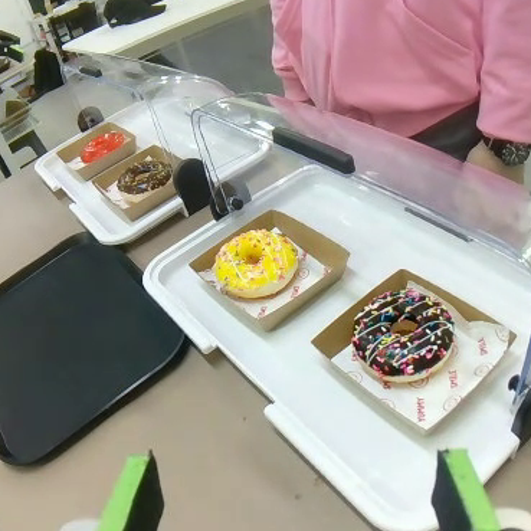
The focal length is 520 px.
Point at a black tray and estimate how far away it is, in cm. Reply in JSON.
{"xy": [61, 343], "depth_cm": 60.1}
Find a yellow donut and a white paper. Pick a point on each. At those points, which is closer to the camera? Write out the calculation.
Yellow donut: pixel (258, 262), depth ≈ 56.9 cm
White paper: pixel (425, 400), depth ≈ 43.2 cm
Compare the depths: 43.2 < 56.9
Closer: white paper
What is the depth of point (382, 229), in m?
0.604
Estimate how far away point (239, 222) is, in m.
0.650
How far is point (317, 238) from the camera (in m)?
0.577
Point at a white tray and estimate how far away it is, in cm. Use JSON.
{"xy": [380, 464], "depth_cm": 39.2}
